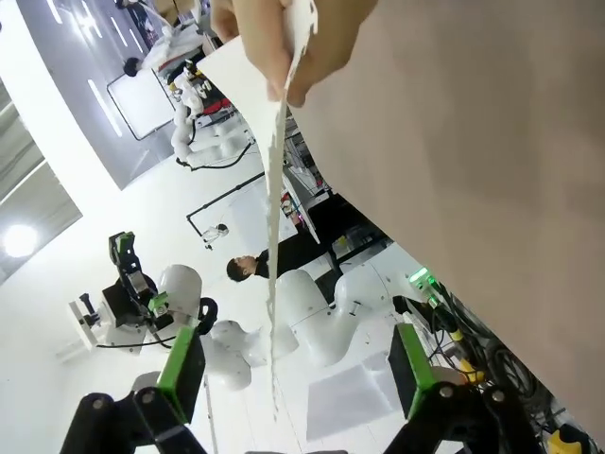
### Depth reading at pixel (17, 134) in cm? Round it.
roughly 249 cm

### Is the camera closer to pixel (508, 93) than to pixel (421, 199)?
yes

### Answer this for the image: pixel (367, 410) closer to the camera than pixel (296, 143)?
yes

